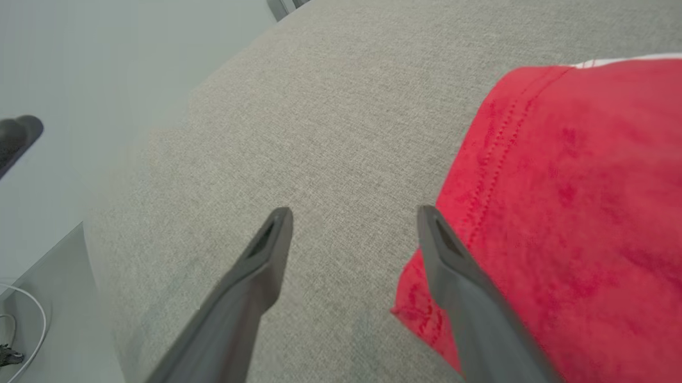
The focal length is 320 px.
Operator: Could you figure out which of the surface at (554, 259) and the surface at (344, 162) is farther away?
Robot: surface at (344, 162)
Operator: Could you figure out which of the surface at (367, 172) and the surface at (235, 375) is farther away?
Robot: surface at (367, 172)
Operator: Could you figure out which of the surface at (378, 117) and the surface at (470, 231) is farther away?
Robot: surface at (378, 117)
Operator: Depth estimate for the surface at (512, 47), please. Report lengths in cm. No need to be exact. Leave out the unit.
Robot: 22
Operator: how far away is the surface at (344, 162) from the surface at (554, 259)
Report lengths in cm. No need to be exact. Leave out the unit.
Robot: 14
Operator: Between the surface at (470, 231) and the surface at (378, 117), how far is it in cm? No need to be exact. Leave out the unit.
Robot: 13
